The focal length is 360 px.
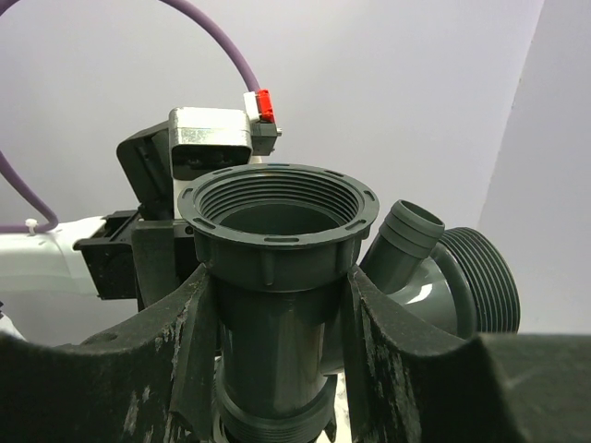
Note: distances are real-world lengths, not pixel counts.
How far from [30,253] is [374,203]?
1.017ft

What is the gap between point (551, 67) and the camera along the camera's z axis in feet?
2.213

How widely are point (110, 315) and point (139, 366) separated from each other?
75.2 centimetres

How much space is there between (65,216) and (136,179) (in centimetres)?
41.7

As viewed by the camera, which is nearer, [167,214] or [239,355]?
[239,355]

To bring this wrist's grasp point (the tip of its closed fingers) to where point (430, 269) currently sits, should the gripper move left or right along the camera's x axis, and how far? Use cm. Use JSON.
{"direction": "right", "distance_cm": 6.3}

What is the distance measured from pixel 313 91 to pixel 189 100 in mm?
206

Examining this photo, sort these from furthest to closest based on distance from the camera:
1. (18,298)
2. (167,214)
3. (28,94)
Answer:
(18,298)
(28,94)
(167,214)

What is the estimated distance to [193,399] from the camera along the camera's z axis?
3.62 inches

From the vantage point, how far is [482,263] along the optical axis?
0.500ft

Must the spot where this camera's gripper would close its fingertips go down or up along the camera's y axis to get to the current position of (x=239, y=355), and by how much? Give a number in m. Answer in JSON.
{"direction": "down", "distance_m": 0.028}

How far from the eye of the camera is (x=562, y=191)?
672mm

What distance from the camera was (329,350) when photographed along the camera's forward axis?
14.2cm

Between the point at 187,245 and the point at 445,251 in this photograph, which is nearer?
the point at 445,251

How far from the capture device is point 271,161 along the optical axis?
0.651 meters

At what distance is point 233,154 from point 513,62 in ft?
2.428

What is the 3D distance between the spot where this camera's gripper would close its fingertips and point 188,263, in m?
0.093

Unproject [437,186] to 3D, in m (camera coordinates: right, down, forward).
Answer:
(0.302, -0.079, 0.783)

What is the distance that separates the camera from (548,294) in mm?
712

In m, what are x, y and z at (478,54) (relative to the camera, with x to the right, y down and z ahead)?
(0.340, -0.317, 0.674)

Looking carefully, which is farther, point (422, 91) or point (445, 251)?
point (422, 91)

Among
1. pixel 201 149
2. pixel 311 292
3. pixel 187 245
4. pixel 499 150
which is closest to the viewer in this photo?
pixel 311 292

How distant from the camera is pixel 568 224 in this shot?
2.181 ft

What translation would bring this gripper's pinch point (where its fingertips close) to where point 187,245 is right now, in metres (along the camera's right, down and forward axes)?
(-0.059, -0.006, 0.065)

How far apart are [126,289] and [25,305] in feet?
1.665

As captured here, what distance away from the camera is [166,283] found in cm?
19.4

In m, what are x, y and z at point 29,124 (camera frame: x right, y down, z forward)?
(-0.398, -0.147, 0.530)
